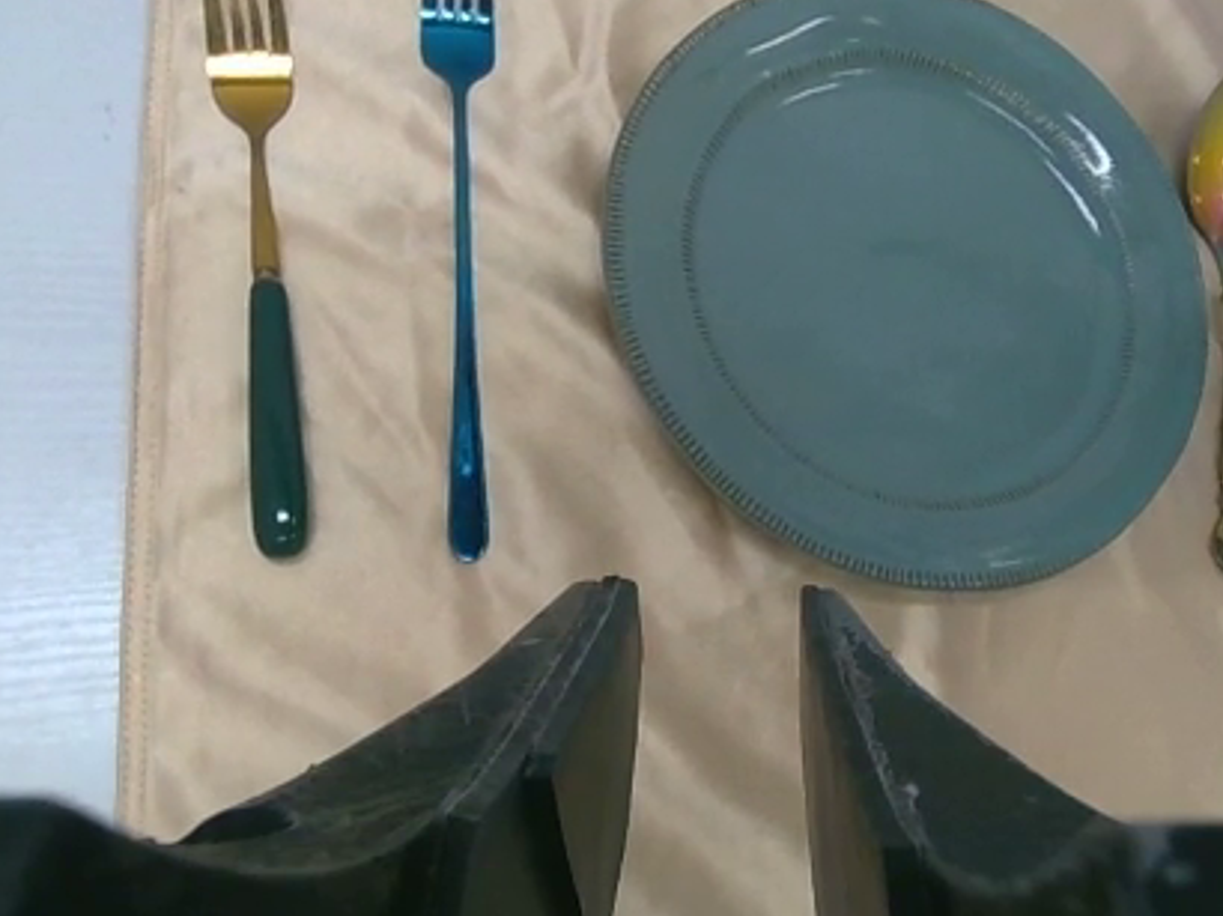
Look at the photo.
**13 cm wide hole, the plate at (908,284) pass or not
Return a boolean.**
false

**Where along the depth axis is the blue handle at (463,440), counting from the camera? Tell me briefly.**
From the viewpoint of this photo, the blue handle at (463,440) is 34.7 cm away.

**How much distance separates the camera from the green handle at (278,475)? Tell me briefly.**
Relative to the camera, the green handle at (278,475) sits at a depth of 32.3 cm.

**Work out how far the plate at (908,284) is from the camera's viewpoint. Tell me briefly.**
The plate at (908,284) lies at roughly 40.1 cm from the camera.

